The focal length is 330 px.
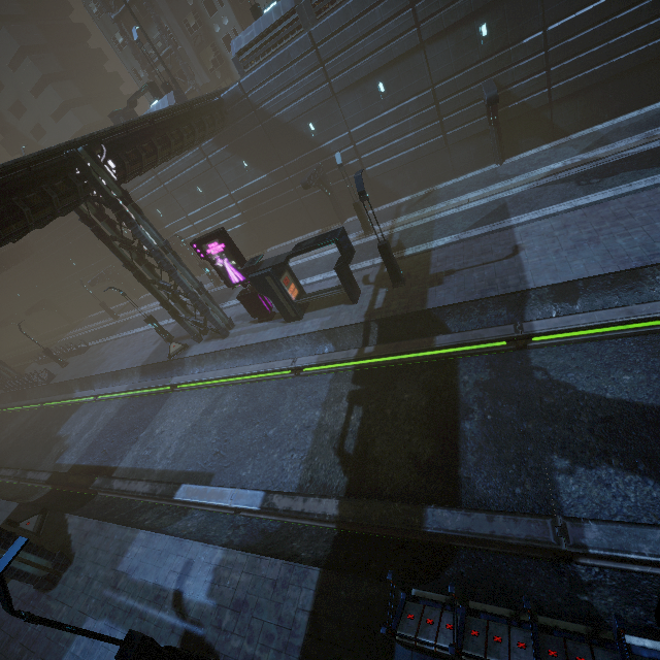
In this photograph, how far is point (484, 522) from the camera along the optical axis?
8.00 metres

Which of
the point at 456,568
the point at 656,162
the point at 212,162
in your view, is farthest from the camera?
the point at 212,162

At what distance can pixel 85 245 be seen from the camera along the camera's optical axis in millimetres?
39469

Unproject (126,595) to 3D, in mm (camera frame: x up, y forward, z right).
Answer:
(-8537, 10609, -6548)

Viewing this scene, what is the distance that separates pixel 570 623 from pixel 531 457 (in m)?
3.96

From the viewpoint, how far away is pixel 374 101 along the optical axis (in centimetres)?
2220

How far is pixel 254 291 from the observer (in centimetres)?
1923

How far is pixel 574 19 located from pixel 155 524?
103ft

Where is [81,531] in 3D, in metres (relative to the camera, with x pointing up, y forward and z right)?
(-8.49, 13.89, -10.44)

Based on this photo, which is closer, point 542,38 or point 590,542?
point 590,542

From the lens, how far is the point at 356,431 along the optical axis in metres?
12.6

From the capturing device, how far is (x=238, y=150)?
1048 inches

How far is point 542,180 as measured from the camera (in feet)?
59.2

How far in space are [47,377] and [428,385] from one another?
3739 cm

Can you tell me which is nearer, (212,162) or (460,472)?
(460,472)

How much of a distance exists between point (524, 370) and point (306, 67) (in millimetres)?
22923

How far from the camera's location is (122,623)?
9953 mm

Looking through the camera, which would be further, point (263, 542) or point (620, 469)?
point (263, 542)

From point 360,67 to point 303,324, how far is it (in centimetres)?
1696

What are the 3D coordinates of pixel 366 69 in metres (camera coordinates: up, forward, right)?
(16.57, 21.00, 2.33)

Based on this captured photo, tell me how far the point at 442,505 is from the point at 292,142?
26.0m

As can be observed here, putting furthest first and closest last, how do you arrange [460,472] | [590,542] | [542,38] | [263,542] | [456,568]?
[542,38] → [263,542] → [460,472] → [456,568] → [590,542]

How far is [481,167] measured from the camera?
2331cm
